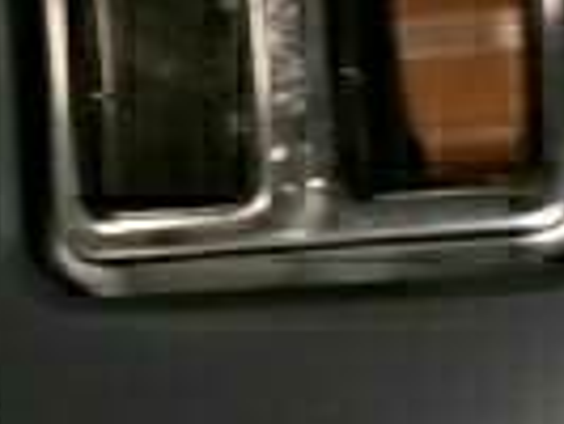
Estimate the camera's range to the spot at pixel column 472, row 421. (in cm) Approximately 21.9 cm.
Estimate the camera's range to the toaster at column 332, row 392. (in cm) Approximately 22.5 cm.
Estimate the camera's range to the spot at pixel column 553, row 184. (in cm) Approximately 22.0 cm.
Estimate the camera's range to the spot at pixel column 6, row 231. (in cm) Approximately 23.9 cm.
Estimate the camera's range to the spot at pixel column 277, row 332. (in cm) Approximately 22.8 cm.
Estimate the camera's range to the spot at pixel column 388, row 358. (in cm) Approximately 22.4 cm.
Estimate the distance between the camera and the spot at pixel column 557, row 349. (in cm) Around 21.7 cm.
